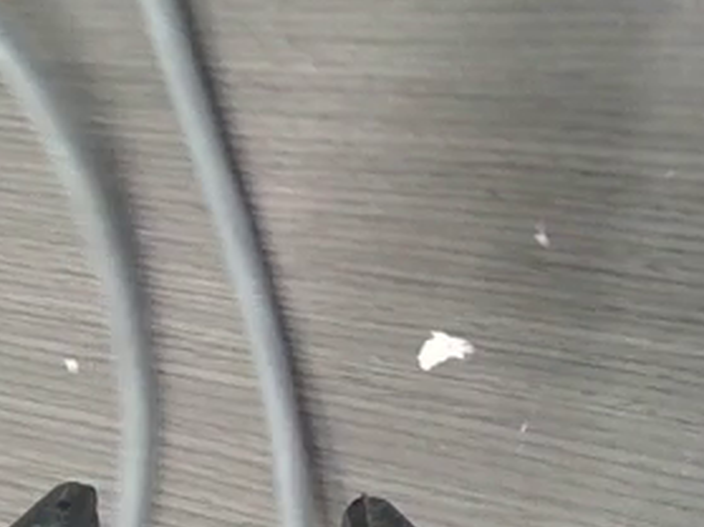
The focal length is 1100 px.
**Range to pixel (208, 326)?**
About 0.214 m from the camera.

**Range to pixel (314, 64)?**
About 0.194 m from the camera.

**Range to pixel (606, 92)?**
About 0.177 m from the camera.

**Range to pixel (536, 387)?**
About 0.192 m from the camera.

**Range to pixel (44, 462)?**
About 0.239 m from the camera.

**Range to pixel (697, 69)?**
About 0.172 m from the camera.

